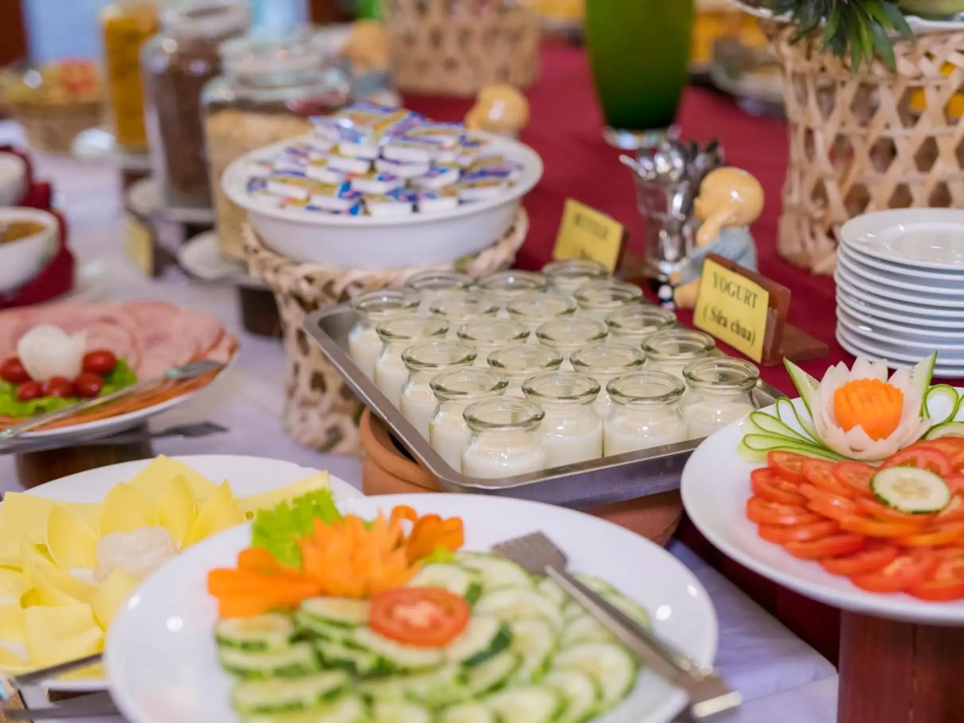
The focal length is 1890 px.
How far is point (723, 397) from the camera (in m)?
1.542
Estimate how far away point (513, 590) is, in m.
1.293
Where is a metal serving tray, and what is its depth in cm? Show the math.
Pixel: (535, 484)
Edges: (303, 327), (675, 487)
Span in the image = sqrt((675 - 303)^2 + (487 - 327)^2) = 405 px
Real span: about 31.5 cm
Depth = focal length * real span / span in the image = 1890 * 31.5 / 405 = 147.0 cm
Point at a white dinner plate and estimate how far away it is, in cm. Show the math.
Pixel: (204, 464)
Edges: (28, 493), (340, 479)
Span in the image = sqrt((340 - 28)^2 + (493 - 479)^2) = 312 px
Real span: about 26.3 cm
Depth = focal length * real span / span in the image = 1890 * 26.3 / 312 = 159.3 cm
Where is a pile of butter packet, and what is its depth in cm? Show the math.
Pixel: (381, 165)
Edges: (250, 169), (517, 162)
Span in the image = sqrt((517 - 250)^2 + (169 - 162)^2) = 267 px
Real span: about 26.4 cm
Depth = focal length * real span / span in the image = 1890 * 26.4 / 267 = 186.9 cm
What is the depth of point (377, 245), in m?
1.790
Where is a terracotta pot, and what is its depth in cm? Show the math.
Pixel: (420, 480)
Edges: (365, 456), (677, 523)
Span in the image = sqrt((677 - 365)^2 + (523 - 456)^2) = 319 px
Real span: about 26.1 cm
Depth = focal length * real span / span in the image = 1890 * 26.1 / 319 = 154.6 cm
